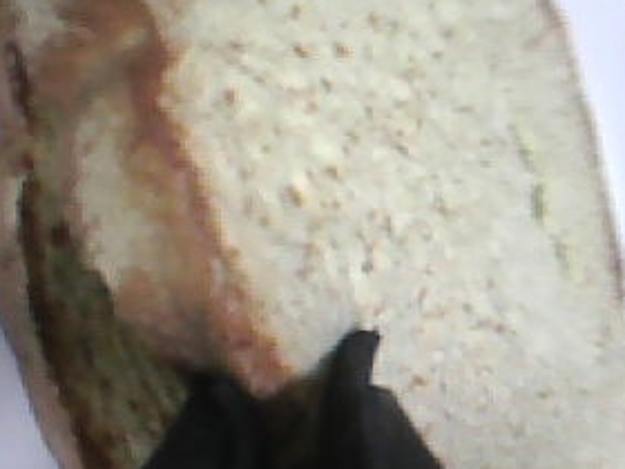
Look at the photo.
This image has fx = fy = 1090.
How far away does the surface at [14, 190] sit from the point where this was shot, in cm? That's 15.6 cm.
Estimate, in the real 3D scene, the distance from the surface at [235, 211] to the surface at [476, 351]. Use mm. Roughly 43 mm.
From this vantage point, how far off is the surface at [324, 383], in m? It's about 0.120 m away.
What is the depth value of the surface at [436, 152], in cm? It's roughly 13.9 cm from the lens.
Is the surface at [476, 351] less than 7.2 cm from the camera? Nope.
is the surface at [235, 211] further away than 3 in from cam Yep.
